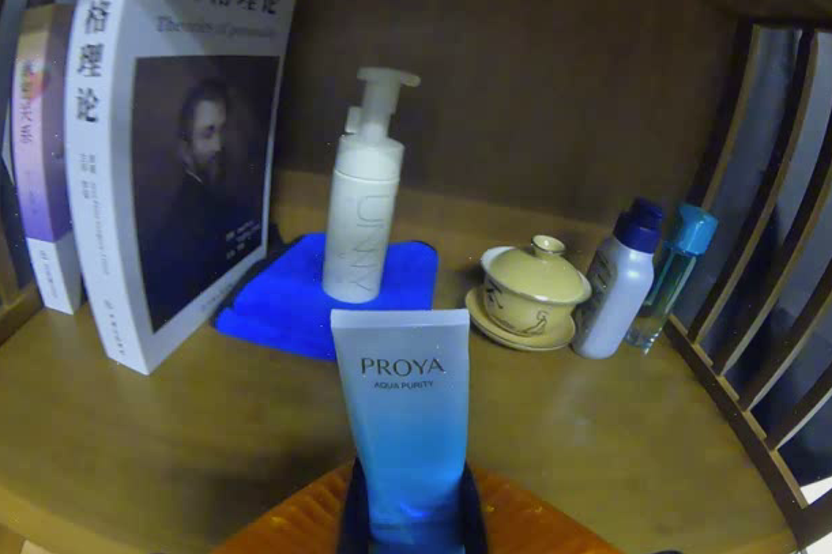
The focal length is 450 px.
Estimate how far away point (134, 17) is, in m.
0.121
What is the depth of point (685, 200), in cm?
37.6
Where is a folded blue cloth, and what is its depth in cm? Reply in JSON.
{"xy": [292, 309], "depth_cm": 27.0}
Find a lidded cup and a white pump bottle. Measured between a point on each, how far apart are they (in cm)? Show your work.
Lidded cup: at (533, 291), depth ≈ 27.5 cm
White pump bottle: at (364, 208), depth ≈ 26.6 cm
Difference across the image ≈ 12.0 cm
Depth difference = 27.5 - 26.6 = 0.9 cm
Distance = √(difference across the image² + depth difference²) = √(12.0² + 0.9²) = 12.0 cm
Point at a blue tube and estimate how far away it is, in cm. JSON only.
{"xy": [403, 438], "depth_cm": 11.3}
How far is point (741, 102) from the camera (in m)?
0.285
